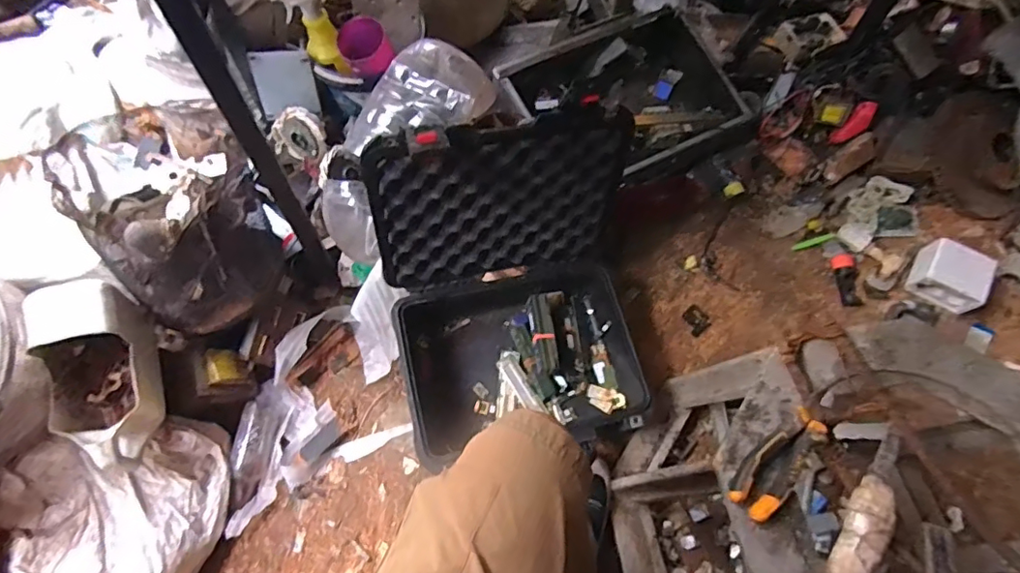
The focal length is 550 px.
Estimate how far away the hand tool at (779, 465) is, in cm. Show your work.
Edge pixels: (825, 424), (748, 517)
Real size across the line of sight: about 12.0 cm
Apparent size = sqrt((825 - 748)^2 + (517 - 424)^2) = 121 px
Depth = focal length * real size / apparent size = 550 * 12.0 / 121 = 54.5 cm
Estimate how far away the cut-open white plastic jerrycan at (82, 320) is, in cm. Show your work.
Edge pixels: (68, 281), (115, 462)
Real size across the line of sight: about 25.8 cm
Apparent size = sqrt((115 - 68)^2 + (462 - 281)^2) = 187 px
Depth = focal length * real size / apparent size = 550 * 25.8 / 187 = 75.9 cm
